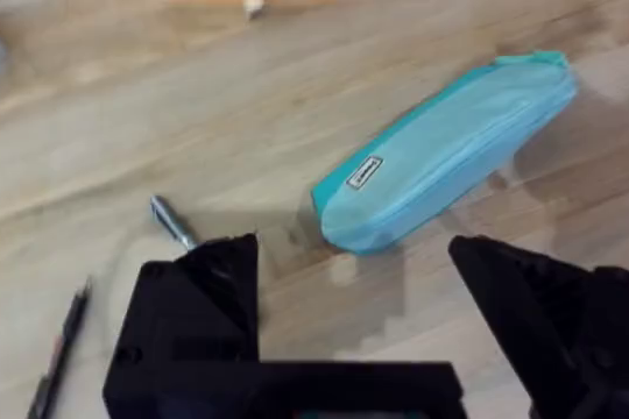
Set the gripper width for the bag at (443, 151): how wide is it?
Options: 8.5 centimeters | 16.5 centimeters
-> 8.5 centimeters
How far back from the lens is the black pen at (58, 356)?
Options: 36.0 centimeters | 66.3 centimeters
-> 36.0 centimeters
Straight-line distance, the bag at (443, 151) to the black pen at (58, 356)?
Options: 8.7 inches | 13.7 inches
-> 13.7 inches
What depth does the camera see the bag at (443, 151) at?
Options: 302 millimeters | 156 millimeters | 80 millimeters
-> 302 millimeters
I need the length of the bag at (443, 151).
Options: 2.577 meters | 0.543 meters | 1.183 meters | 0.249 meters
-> 0.249 meters
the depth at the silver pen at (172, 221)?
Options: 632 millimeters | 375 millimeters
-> 375 millimeters
